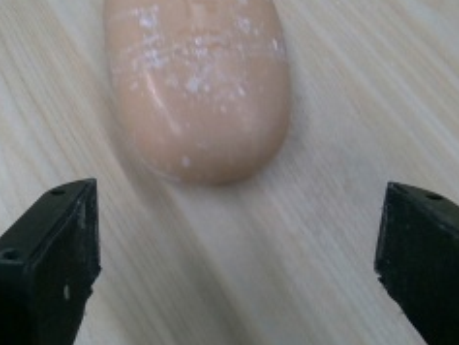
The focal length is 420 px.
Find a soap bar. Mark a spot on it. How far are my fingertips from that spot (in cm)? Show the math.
Where the fingertips would meet: at (230, 198), depth ≈ 11.2 cm
Soap bar: at (196, 47), depth ≈ 12.5 cm
Ahead = object depth − fingertip depth = 12.5 − 11.2 = 1.3 cm
Right of the fingertips ≈ -0.9 cm
Down from the fingertips ≈ -4.4 cm
Distance = √(ahead² + right² + down²) = √(1.3² + (-0.9)² + (-4.4)²) = 4.7 cm
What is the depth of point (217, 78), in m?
0.123
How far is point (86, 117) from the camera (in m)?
0.149
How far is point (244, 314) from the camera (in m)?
0.138
